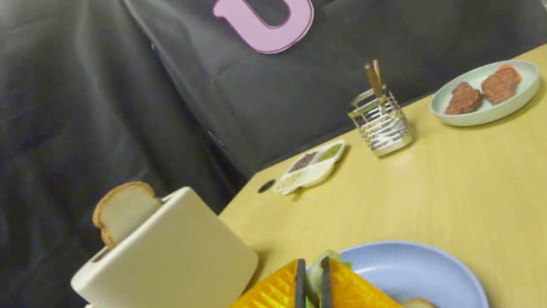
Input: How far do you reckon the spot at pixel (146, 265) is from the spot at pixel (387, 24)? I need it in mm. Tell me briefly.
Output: Straight-line distance, the spot at pixel (146, 265) to the spot at pixel (387, 24): 772 mm.
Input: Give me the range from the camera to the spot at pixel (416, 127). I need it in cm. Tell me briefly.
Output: The spot at pixel (416, 127) lies at roughly 47.7 cm from the camera.
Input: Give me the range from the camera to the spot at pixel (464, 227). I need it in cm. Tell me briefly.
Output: The camera is separated from the spot at pixel (464, 227) by 21.4 cm.
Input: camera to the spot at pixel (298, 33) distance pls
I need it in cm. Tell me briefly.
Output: The range from the camera to the spot at pixel (298, 33) is 76.3 cm.
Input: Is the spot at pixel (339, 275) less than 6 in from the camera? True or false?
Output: true
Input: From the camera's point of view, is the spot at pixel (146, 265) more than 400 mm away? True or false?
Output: false
